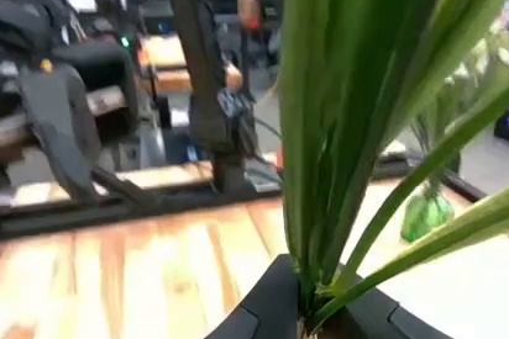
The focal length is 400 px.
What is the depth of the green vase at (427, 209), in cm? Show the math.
Real size ≈ 6.6 cm
Endpoints: (402, 225), (445, 199)
Size in pixels = √((445 - 402)² + (225 - 199)²) = 50 px
Distance from the camera = focal length · real size / size in pixels = 400 · 6.6 / 50 = 52.8 cm
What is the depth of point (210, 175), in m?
0.73
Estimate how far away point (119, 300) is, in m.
0.46
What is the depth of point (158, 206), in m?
0.62
